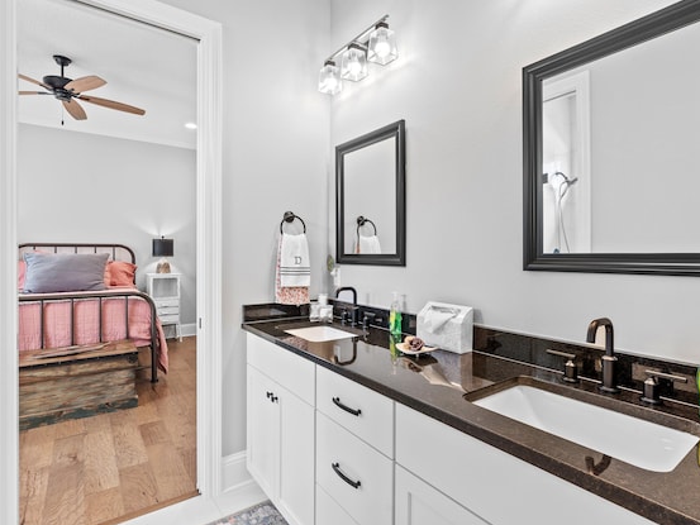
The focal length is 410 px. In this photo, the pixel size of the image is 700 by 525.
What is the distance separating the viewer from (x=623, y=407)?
3.16ft

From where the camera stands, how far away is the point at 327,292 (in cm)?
241

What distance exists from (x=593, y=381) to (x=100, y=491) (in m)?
2.29

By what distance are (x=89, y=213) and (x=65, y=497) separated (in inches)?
154

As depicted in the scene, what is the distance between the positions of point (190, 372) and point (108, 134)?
3188 millimetres

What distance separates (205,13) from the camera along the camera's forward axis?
1.98 m

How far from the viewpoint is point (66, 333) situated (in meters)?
3.34

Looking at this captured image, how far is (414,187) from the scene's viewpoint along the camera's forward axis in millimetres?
1810

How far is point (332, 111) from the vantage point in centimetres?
237

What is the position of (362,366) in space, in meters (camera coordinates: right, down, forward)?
(0.04, 0.33, 1.31)

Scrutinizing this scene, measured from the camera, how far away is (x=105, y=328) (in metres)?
3.53

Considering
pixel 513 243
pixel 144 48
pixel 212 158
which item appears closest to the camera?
pixel 513 243

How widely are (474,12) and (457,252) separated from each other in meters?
0.91

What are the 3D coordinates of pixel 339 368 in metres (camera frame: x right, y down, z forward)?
(-0.03, 0.34, 1.31)

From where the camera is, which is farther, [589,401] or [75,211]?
[75,211]

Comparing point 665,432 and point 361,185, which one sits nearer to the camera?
point 665,432

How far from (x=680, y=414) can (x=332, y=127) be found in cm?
204

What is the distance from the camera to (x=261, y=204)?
2.15 meters

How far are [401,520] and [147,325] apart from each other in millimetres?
3223

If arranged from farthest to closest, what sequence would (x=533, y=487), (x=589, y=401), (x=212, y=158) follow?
1. (x=212, y=158)
2. (x=589, y=401)
3. (x=533, y=487)

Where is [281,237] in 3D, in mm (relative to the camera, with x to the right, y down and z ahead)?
(-361, -135, 2168)

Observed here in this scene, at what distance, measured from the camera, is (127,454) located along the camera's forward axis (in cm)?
243

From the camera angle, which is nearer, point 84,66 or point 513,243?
point 513,243
